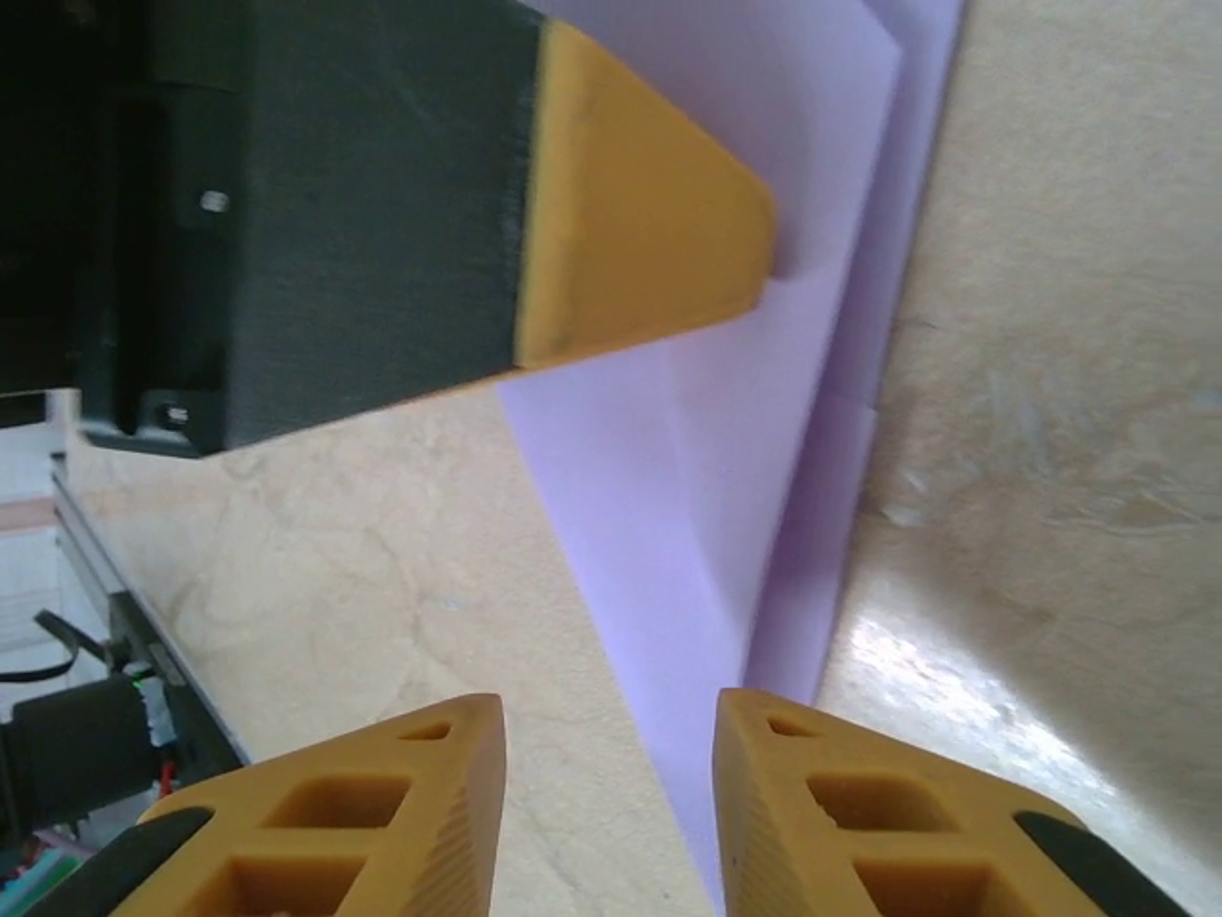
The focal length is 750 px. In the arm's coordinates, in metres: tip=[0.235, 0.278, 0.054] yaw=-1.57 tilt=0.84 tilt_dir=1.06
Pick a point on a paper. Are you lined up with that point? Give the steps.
Paper: at (663, 447)
Going straight down, the gripper lands at: (793, 641)
Error right in the image ≈ -0.029 m
Error up in the image ≈ 0.030 m
Image right, in the arm's axes = (cos(yaw), sin(yaw)) = (cos(-1.57), sin(-1.57)) = (0.001, -1.000)
Image up, in the arm's axes = (-sin(yaw), cos(yaw)) = (1.000, 0.001)
Move = error right · image right + error up · image up = -0.029 · (0.001, -1.000) + 0.030 · (1.000, 0.001) = (0.030, 0.029) m
Target = tip + move = (0.235, 0.278) + (0.030, 0.029) = (0.265, 0.307) m
Distance to move = √(0.030² + 0.029²) = 0.042 m
Lined up (within 0.02 m)? 0.042 ≥ 0.02, so no
